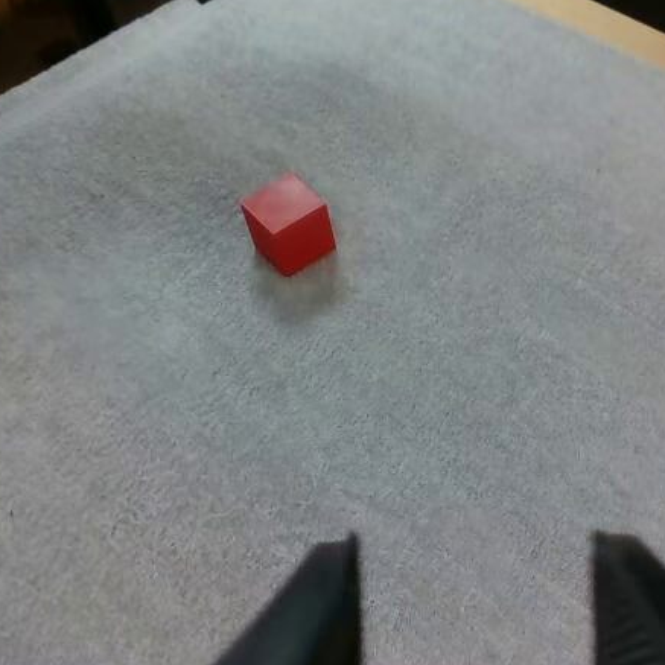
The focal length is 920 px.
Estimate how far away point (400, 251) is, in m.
0.587
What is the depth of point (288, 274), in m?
0.578
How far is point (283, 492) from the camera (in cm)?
48.3
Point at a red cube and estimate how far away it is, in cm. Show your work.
Pixel: (285, 213)
Endpoints: (267, 186), (312, 260)
Span in the image = sqrt((312 - 267)^2 + (260 - 186)^2) = 87 px
Actual span ≈ 5.3 cm
Distance from the camera = focal length * actual span / span in the image = 920 * 5.3 / 87 = 56.0 cm
